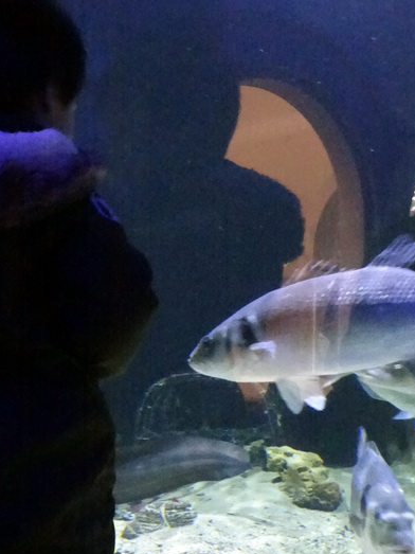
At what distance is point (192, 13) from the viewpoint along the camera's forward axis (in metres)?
7.67

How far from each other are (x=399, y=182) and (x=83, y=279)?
5535mm

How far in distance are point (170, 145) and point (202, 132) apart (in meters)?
0.53

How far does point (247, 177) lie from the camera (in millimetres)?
7486

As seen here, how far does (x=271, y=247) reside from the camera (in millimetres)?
7208

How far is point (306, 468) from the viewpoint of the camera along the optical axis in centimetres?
547

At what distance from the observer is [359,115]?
6.48 m

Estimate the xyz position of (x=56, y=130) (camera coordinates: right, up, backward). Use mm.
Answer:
(-285, 278, -1191)

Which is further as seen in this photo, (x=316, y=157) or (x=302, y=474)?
(x=316, y=157)

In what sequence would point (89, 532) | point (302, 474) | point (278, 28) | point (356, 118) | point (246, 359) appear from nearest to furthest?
1. point (89, 532)
2. point (246, 359)
3. point (302, 474)
4. point (356, 118)
5. point (278, 28)

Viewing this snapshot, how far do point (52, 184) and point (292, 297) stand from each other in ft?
3.60

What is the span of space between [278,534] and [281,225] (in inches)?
149

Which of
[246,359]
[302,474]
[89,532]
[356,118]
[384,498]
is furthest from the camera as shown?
[356,118]

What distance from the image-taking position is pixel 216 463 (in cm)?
589

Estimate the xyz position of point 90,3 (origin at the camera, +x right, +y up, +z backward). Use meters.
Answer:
(-0.82, 1.92, -4.39)

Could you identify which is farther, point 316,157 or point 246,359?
point 316,157

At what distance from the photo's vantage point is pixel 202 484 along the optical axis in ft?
19.1

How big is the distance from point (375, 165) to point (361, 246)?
1.20 metres

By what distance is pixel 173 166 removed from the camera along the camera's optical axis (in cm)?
724

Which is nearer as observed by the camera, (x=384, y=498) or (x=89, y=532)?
(x=89, y=532)

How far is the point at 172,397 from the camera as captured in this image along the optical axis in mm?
6836

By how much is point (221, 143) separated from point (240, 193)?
2.49 feet

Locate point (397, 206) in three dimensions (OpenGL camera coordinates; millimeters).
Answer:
(1858, 693, -5963)
